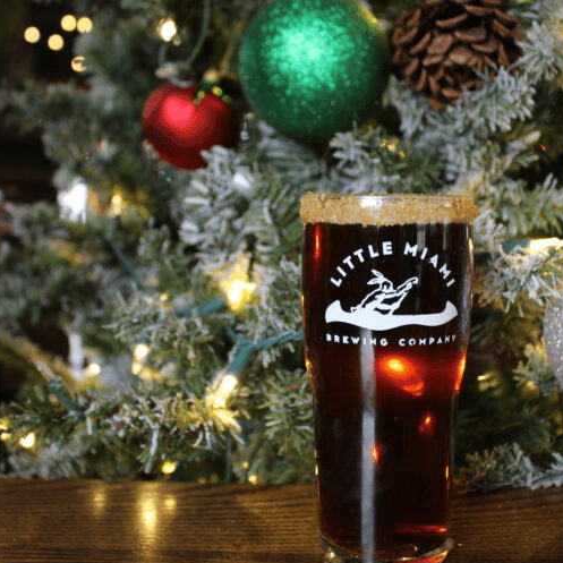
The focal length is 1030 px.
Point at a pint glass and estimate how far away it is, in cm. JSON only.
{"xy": [385, 373], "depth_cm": 39.1}
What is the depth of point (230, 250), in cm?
60.7
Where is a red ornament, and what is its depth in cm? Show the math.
Pixel: (187, 125)
Edges: (142, 116), (237, 136)
Size in the image = sqrt((237 - 142)^2 + (136 - 116)^2) = 97 px
Real size: about 6.0 cm
Distance from the camera = focal length * real size / size in the image = 1030 * 6.0 / 97 = 63.7 cm
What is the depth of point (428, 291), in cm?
38.7
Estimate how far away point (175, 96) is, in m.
0.631
